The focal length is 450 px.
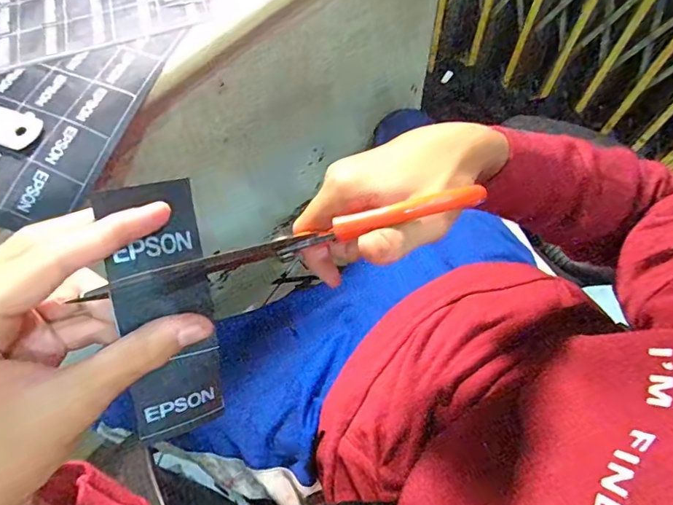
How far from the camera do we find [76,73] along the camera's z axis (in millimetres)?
369

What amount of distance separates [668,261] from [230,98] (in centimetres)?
40.6

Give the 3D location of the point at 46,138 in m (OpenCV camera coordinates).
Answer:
(-0.218, -0.087, 0.343)

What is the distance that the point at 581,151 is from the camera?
295 millimetres

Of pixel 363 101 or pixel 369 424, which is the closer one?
pixel 369 424

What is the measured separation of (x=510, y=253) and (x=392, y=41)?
0.356 metres

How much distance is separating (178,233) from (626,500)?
219 mm

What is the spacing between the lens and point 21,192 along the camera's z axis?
33.4 cm

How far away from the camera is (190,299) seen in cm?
20.6

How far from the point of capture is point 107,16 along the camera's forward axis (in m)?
0.393

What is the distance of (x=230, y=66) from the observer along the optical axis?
436 mm

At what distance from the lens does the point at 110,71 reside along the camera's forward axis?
367mm

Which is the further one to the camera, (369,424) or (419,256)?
(419,256)

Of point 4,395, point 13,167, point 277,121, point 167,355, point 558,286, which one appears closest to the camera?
point 4,395

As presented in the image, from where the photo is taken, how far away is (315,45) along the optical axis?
0.514m

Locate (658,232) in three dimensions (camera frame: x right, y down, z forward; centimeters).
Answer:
(20.7, -1.4, 28.9)

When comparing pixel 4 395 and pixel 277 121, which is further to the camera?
pixel 277 121

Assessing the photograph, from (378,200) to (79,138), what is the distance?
24.5cm

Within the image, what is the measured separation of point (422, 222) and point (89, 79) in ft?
0.999

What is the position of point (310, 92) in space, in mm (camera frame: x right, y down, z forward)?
(-33, -209, 582)

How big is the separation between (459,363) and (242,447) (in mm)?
251

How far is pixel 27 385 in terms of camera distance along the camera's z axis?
0.541 ft

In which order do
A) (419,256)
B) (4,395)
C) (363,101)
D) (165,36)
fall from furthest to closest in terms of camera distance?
(363,101)
(419,256)
(165,36)
(4,395)
